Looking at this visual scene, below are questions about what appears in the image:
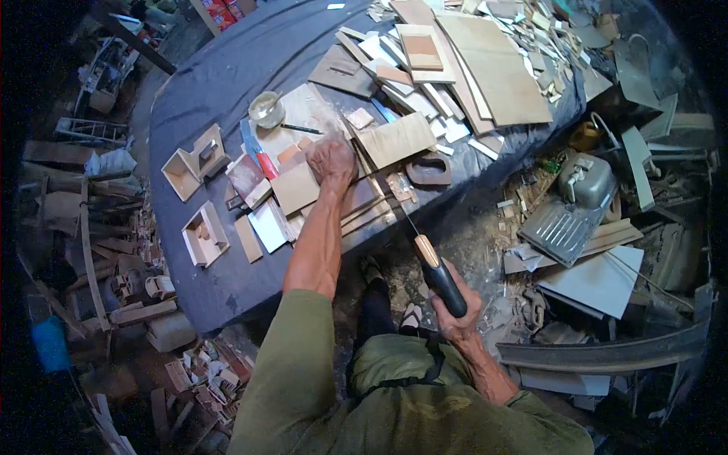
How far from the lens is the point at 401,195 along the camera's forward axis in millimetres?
516

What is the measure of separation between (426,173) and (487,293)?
3.348 ft

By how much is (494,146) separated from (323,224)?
476 millimetres

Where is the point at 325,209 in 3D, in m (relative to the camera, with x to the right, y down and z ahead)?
(-0.075, -0.026, 0.372)

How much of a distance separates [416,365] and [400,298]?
33.48 inches

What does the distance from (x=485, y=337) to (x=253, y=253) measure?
139.3 centimetres

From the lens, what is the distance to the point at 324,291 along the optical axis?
11.44 inches

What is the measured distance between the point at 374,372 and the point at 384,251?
88.2 centimetres

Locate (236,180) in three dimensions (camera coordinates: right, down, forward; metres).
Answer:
(-0.322, -0.108, 0.479)

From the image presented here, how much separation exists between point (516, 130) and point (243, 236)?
78.0cm

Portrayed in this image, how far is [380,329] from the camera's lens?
1.20 meters

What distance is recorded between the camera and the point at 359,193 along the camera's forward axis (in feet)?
1.58

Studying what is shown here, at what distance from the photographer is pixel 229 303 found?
519 mm

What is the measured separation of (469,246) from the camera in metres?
1.27

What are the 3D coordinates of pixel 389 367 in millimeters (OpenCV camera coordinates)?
(36, 302, 428)

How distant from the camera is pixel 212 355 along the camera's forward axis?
1196 mm

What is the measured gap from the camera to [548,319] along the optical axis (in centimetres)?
106.9

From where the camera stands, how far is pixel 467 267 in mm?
1245
